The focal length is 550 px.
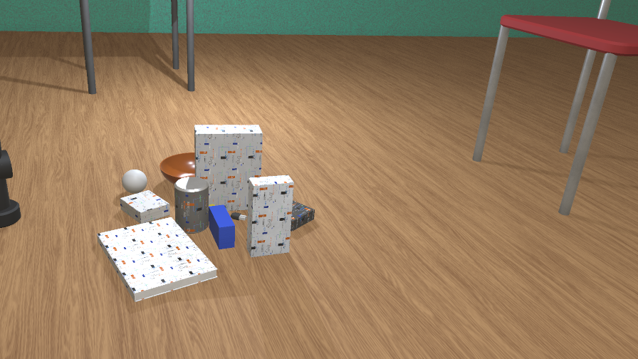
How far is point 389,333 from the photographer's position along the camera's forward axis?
0.968 meters

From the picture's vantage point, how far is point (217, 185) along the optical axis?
130.0 cm

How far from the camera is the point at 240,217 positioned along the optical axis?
1.292 metres

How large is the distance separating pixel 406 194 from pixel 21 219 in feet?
3.129

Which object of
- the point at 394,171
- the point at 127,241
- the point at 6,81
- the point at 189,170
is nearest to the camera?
the point at 127,241

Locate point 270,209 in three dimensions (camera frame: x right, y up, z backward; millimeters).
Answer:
(-100, -62, -1123)

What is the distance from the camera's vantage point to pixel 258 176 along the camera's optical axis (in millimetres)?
1317

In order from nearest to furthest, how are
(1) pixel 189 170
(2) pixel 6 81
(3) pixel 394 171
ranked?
1. (1) pixel 189 170
2. (3) pixel 394 171
3. (2) pixel 6 81

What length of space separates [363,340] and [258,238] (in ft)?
1.054

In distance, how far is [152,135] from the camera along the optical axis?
175.8 cm

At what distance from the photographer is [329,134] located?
6.242ft

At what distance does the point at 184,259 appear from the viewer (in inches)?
43.06

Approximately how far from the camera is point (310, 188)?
149.2 cm

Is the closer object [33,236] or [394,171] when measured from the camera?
[33,236]

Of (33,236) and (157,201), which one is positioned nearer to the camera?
(33,236)

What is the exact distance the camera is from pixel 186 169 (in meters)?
1.509

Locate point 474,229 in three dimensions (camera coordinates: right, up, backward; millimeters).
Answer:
(386, -123, -1354)

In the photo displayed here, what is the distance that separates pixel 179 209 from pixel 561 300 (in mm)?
823

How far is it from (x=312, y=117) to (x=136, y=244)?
3.521 ft

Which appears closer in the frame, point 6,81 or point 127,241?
point 127,241

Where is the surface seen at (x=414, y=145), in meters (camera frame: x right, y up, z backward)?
(0.329, 0.116, -1.874)

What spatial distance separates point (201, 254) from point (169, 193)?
337 mm

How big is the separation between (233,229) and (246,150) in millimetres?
208
